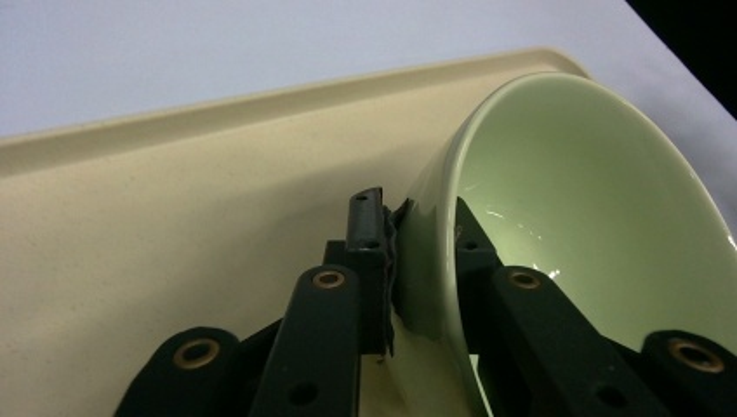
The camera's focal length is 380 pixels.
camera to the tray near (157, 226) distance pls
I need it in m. 0.135
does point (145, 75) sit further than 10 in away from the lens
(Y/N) N
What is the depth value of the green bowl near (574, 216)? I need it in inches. 7.1
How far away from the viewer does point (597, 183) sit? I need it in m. 0.171
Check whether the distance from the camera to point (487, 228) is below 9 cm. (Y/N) N
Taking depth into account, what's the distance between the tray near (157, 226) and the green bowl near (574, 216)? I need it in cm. 18.0
